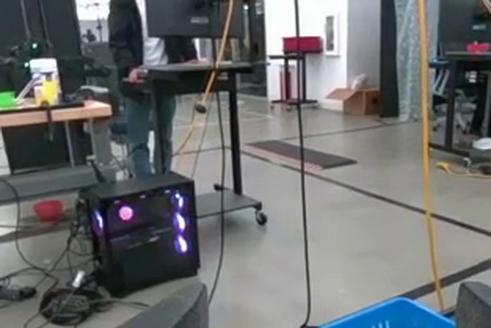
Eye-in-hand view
**For the computer tower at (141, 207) to come early in a sideways sweep across the picture, which side should the sweep start on, right or left?**
left

**Tapping the computer tower on its left edge sends it which way, toward the centre or away from the centre of the image?**
toward the centre

